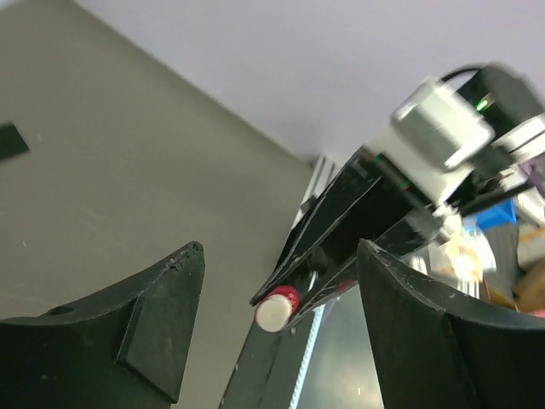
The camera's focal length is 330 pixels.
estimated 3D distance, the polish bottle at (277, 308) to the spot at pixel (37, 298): 45.5 cm
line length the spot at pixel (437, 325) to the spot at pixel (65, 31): 84.9 cm
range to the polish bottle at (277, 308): 16.9 cm
